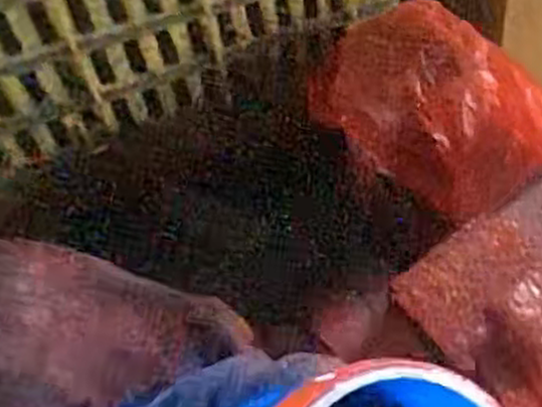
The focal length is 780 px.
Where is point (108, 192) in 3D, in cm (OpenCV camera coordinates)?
(-15.0, -1.4, 86.5)

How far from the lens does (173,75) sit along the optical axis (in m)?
0.77

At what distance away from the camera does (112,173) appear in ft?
2.78

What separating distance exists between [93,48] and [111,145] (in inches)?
5.11

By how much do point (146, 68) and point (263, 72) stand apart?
10.8 cm

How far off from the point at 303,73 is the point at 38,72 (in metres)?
0.23

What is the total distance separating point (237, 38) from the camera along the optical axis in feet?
2.52

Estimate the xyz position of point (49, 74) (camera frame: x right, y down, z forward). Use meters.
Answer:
(-0.174, -0.111, 0.729)

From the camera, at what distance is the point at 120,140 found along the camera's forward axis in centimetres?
82.3

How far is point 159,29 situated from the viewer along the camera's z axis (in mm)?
723

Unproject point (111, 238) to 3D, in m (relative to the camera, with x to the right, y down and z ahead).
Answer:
(-0.152, 0.032, 0.899)

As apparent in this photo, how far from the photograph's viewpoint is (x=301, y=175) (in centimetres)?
85.2

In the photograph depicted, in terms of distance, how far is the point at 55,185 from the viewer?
0.85 m

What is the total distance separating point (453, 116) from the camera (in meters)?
0.69

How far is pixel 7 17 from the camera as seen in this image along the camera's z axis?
0.67 metres
